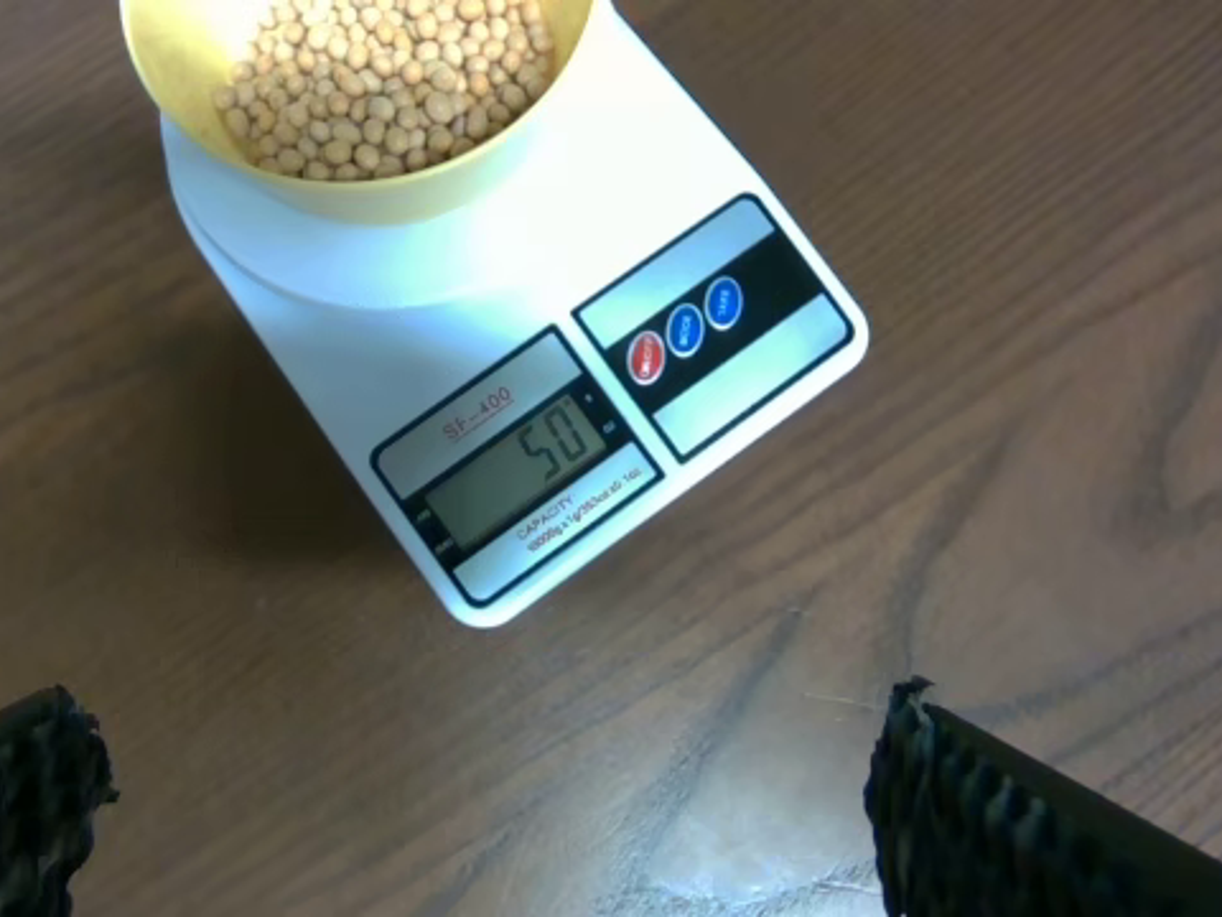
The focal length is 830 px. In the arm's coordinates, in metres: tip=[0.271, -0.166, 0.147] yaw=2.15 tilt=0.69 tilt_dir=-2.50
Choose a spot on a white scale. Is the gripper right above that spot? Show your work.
White scale: at (546, 345)
Going straight down, the gripper lands at: (514, 694)
Error right in the picture ≈ 0.010 m
Error up in the picture ≈ 0.100 m
Picture right, in the arm's axes = (cos(yaw), sin(yaw)) = (cos(2.15), sin(2.15)) = (-0.547, 0.837)
Picture up, in the arm's axes = (-sin(yaw), cos(yaw)) = (-0.837, -0.547)
Move = error right * picture right + error up * picture up = 0.010 * (-0.547, 0.837) + 0.100 * (-0.837, -0.547) = (-0.089, -0.046) m
New position = tip + move = (0.271, -0.166) + (-0.089, -0.046) = (0.182, -0.212) m
Distance to move = sqrt((-0.089)^2 + (-0.046)^2) = 0.100 m
Lined up (within 0.02 m)? 0.100 >= 0.02, so no
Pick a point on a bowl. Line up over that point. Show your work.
Bowl: at (189, 36)
Going straight down, the gripper lands at: (514, 694)
Error right in the picture ≈ -0.083 m
Error up in the picture ≈ 0.165 m
Picture right, in the arm's axes = (cos(yaw), sin(yaw)) = (cos(2.15), sin(2.15)) = (-0.547, 0.837)
Picture up, in the arm's axes = (-sin(yaw), cos(yaw)) = (-0.837, -0.547)
Move = error right * picture right + error up * picture up = -0.083 * (-0.547, 0.837) + 0.165 * (-0.837, -0.547) = (-0.093, -0.160) m
New position = tip + move = (0.271, -0.166) + (-0.093, -0.160) = (0.178, -0.326) m
Distance to move = sqrt((-0.093)^2 + (-0.160)^2) = 0.185 m
Lined up to begin with (within 0.02 m)? 0.185 >= 0.02, so no
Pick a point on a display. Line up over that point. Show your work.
Display: at (528, 462)
Going straight down, the gripper lands at: (514, 694)
Error right in the picture ≈ 0.004 m
Error up in the picture ≈ 0.065 m
Picture right, in the arm's axes = (cos(yaw), sin(yaw)) = (cos(2.15), sin(2.15)) = (-0.547, 0.837)
Picture up, in the arm's axes = (-sin(yaw), cos(yaw)) = (-0.837, -0.547)
Move = error right * picture right + error up * picture up = 0.004 * (-0.547, 0.837) + 0.065 * (-0.837, -0.547) = (-0.057, -0.032) m
New position = tip + move = (0.271, -0.166) + (-0.057, -0.032) = (0.214, -0.198) m
Distance to move = sqrt((-0.057)^2 + (-0.032)^2) = 0.065 m
Lined up to begin with (within 0.02 m)? 0.065 >= 0.02, so no
